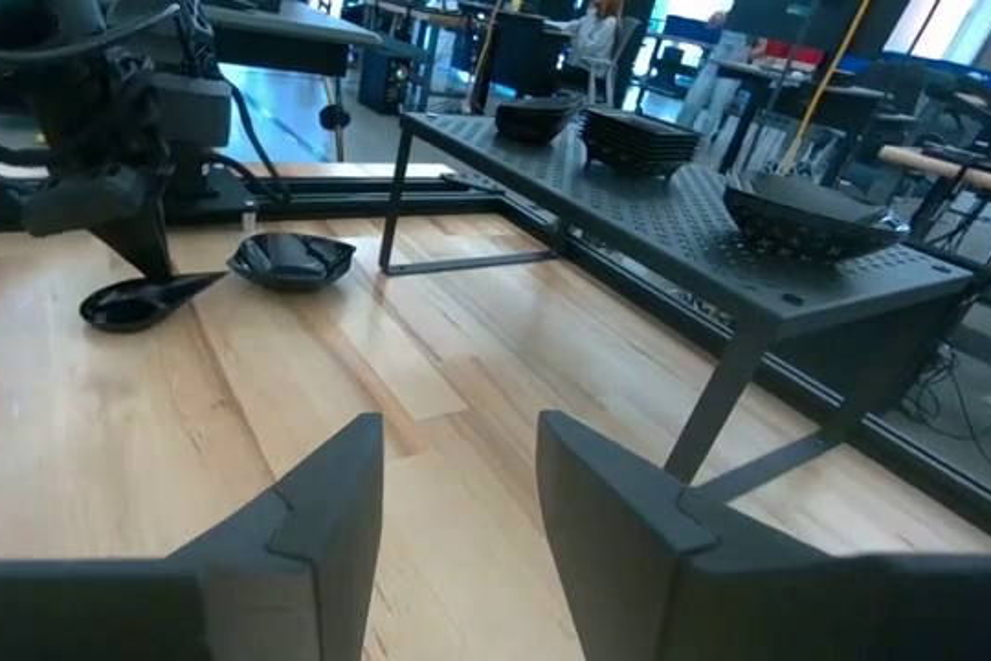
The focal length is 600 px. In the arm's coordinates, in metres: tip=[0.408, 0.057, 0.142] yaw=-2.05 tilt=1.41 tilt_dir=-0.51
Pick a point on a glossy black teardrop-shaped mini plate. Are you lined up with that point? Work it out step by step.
Glossy black teardrop-shaped mini plate: pixel (127, 305)
Where the gripper would land if lowered straight down: below the picture
Error right in the picture ≈ -0.179 m
Error up in the picture ≈ 0.266 m
Picture right, in the arm's axes = (cos(yaw), sin(yaw)) = (cos(-2.05), sin(-2.05)) = (-0.461, -0.887)
Picture up, in the arm's axes = (-sin(yaw), cos(yaw)) = (0.887, -0.461)
Move = error right × picture right + error up × picture up = -0.179 × (-0.461, -0.887) + 0.266 × (0.887, -0.461) = (0.318, 0.036) m
Target = tip + move = (0.408, 0.057) + (0.318, 0.036) = (0.726, 0.093) m
Length of the move = √(0.318² + 0.036²) = 0.320 m
Lined up (within 0.02 m)? 0.320 ≥ 0.02, so no
